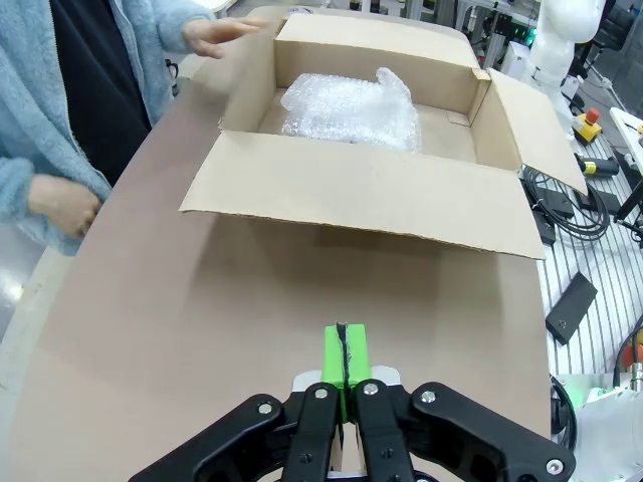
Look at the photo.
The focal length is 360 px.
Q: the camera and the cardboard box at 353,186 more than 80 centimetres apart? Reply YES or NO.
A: NO.
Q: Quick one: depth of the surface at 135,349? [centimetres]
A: Roughly 34.4 centimetres.
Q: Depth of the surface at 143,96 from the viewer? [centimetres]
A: Roughly 57.5 centimetres.
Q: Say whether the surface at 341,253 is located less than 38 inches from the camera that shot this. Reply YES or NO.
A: YES.
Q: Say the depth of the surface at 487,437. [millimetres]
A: Roughly 77 millimetres.
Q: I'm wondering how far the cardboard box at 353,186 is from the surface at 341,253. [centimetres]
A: Roughly 11.1 centimetres.
